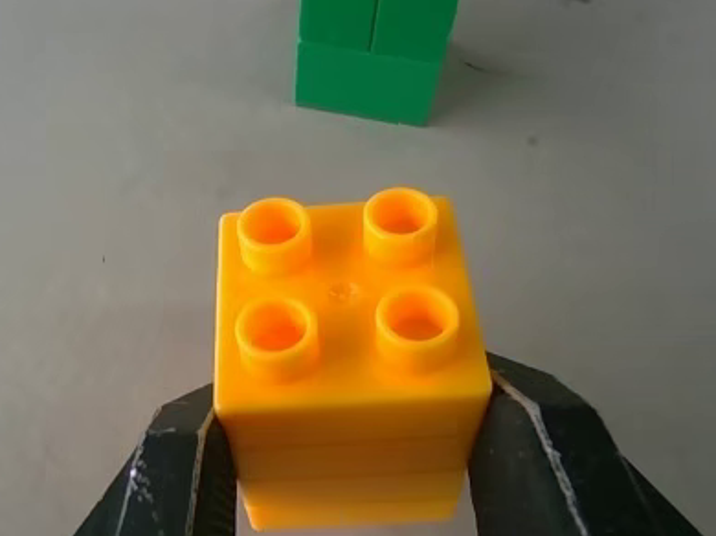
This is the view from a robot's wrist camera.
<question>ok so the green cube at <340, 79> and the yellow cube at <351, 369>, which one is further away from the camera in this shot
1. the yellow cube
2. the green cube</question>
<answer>2</answer>
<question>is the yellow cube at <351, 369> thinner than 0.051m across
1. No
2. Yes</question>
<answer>2</answer>
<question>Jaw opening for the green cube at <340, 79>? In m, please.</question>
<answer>0.013m.</answer>
